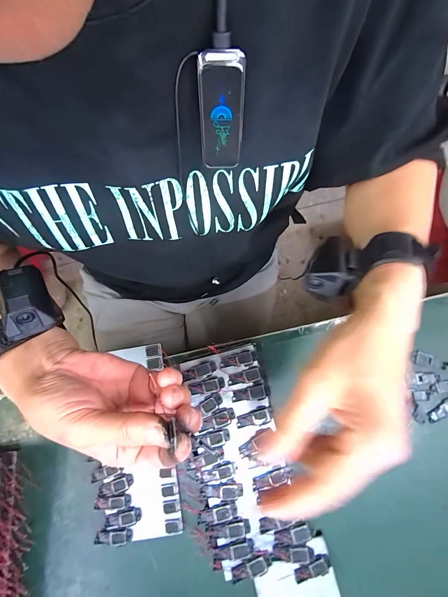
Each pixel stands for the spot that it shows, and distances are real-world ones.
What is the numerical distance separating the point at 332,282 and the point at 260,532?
24.5 cm

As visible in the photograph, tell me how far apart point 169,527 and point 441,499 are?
0.29m

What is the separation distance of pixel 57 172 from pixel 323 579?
0.44 metres

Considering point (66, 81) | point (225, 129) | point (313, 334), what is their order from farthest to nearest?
point (313, 334), point (225, 129), point (66, 81)

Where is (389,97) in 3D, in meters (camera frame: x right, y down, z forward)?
(0.123, -0.149, 0.202)

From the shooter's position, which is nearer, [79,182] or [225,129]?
[225,129]

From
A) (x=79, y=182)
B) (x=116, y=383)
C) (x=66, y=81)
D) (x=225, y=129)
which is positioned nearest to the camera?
(x=66, y=81)

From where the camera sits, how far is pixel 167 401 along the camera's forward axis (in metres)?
0.18

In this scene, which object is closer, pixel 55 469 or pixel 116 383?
pixel 116 383

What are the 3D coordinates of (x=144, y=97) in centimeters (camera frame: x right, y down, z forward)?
(-4.6, -11.7, 15.8)

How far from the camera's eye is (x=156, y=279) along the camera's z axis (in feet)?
1.10

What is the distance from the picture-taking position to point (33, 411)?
0.616 feet

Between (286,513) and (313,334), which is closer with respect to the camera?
(286,513)

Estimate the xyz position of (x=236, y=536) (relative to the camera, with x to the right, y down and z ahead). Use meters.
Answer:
(0.012, 0.224, 0.256)

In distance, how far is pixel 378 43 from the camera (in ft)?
0.57

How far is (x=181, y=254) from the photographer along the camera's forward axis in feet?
0.93

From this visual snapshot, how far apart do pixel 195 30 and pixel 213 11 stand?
0.01 meters

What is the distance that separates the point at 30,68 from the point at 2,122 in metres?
0.04

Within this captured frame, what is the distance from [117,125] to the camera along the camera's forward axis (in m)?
0.17

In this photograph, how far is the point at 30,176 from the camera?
0.19 m

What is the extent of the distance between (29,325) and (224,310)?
335 millimetres

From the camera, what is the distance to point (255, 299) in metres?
0.51

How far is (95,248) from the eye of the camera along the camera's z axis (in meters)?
0.25
